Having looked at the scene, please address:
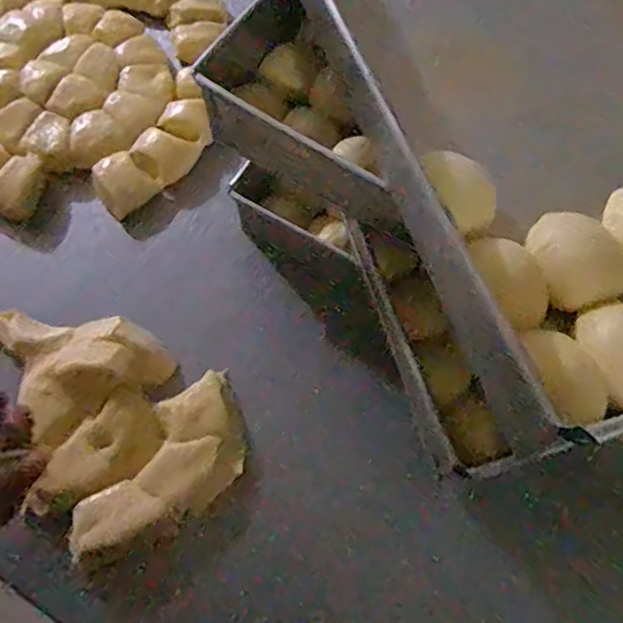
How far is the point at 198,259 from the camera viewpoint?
0.514m

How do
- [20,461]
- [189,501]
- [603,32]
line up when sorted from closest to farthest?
[20,461] → [189,501] → [603,32]

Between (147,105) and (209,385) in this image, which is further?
(147,105)

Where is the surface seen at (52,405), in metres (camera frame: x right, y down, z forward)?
(-0.178, 0.061, 0.439)

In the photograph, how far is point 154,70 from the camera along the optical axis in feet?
1.788

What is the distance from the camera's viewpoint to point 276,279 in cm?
49.9

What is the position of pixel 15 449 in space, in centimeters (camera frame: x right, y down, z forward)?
(-15.2, 6.8, 33.2)

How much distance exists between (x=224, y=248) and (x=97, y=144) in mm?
147

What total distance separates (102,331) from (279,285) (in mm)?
138

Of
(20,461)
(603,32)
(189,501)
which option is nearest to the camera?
(20,461)

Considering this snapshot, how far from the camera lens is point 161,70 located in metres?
0.545

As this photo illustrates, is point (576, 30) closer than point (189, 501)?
No

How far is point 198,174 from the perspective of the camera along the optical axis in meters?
0.522

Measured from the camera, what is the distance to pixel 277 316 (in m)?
0.494

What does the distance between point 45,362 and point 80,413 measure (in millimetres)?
46

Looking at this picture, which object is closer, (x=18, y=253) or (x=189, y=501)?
(x=189, y=501)

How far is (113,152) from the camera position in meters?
0.521

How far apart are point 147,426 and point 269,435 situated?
0.088 meters

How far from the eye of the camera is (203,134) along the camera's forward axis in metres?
0.531

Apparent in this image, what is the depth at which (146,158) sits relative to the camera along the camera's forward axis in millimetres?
522

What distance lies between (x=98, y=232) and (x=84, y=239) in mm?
13

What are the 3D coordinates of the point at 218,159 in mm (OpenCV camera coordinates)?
(-81, -134, 519)

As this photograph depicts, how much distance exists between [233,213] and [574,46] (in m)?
0.345
